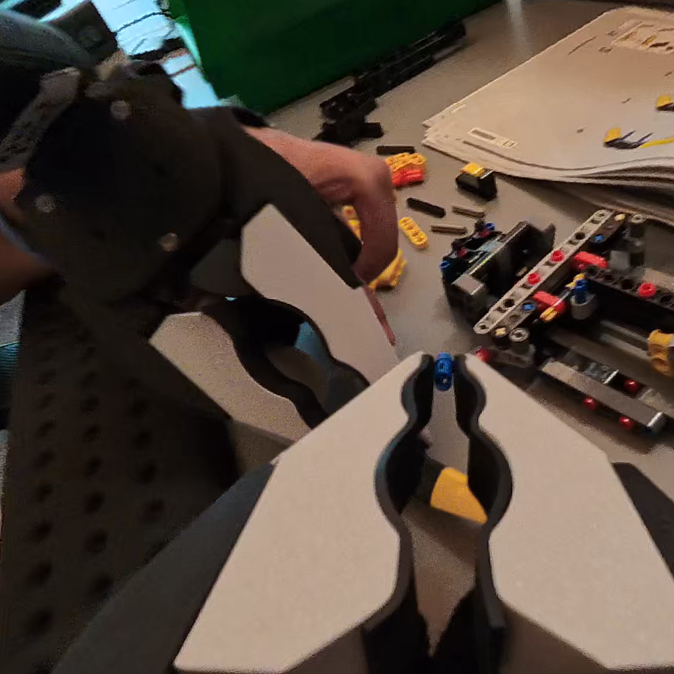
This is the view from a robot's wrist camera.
Measured from the camera, the spot at pixel (321, 386) is 260 mm away.
Looking through the camera, the spot at pixel (262, 93) is about 536 mm away.
By my estimate, the spot at pixel (388, 432) is 101 mm from the camera.
